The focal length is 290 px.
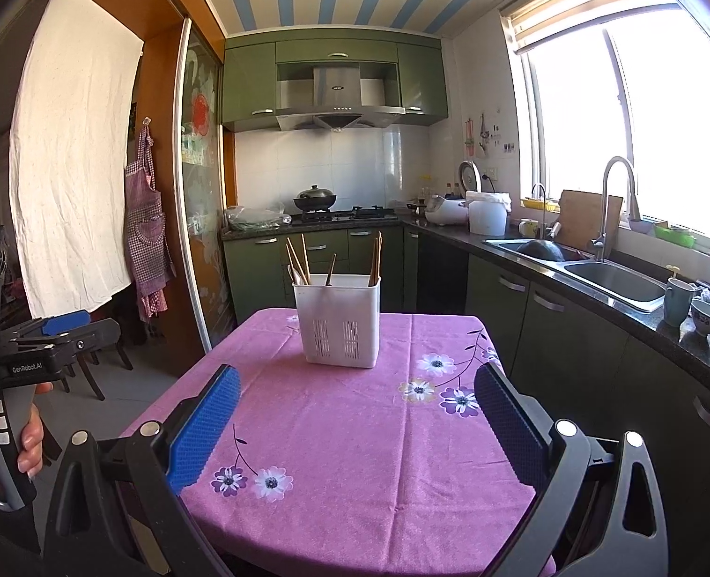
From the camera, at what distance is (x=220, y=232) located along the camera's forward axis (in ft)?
6.09

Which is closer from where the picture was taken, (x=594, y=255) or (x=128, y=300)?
(x=594, y=255)

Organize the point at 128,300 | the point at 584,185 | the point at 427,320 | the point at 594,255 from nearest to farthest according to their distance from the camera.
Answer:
1. the point at 427,320
2. the point at 594,255
3. the point at 584,185
4. the point at 128,300

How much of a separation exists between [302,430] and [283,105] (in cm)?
245.6

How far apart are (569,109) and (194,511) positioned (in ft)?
6.51

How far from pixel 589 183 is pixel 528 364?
3.361 feet

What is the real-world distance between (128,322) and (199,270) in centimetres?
119.6

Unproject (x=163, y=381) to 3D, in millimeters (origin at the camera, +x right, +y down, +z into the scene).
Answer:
(-1235, 600, 1494)

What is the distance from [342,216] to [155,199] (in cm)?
130.5

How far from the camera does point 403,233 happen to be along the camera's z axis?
6.574 feet

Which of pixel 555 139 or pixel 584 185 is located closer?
pixel 584 185

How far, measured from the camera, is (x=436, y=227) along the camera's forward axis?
160.7cm

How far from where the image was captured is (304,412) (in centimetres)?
39.7

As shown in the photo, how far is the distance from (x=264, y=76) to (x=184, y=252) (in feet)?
4.74

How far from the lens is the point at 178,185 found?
1.15 metres

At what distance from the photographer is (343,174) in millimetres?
2329

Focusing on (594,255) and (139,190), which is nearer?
(594,255)

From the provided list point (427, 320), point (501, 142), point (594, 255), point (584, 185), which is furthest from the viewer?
point (501, 142)

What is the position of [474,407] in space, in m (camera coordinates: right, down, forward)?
(0.180, 0.179, 0.384)

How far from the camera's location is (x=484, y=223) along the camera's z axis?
1.32 meters

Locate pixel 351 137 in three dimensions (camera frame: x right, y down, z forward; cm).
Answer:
(-2.9, -129.2, 224.0)

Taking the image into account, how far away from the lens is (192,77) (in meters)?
1.16

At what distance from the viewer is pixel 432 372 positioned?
18.87 inches
